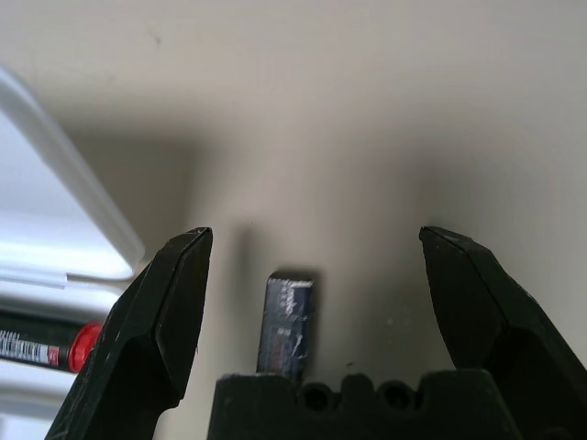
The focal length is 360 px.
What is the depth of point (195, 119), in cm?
15.2
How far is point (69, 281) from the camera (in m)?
0.136
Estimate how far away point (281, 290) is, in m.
0.125
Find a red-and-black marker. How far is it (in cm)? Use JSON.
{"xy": [53, 344], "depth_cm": 12.5}
